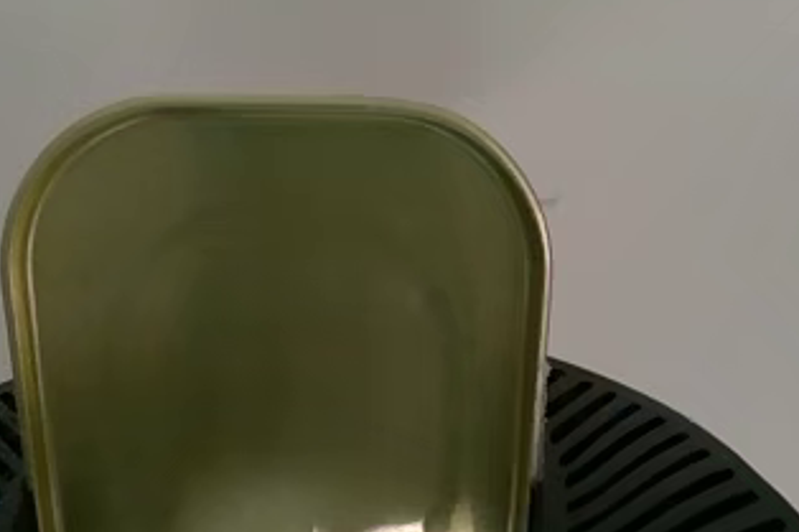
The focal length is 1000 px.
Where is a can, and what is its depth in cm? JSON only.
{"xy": [276, 304], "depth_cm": 10.3}
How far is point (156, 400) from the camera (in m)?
0.104
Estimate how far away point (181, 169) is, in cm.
9.8
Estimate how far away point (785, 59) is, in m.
0.262
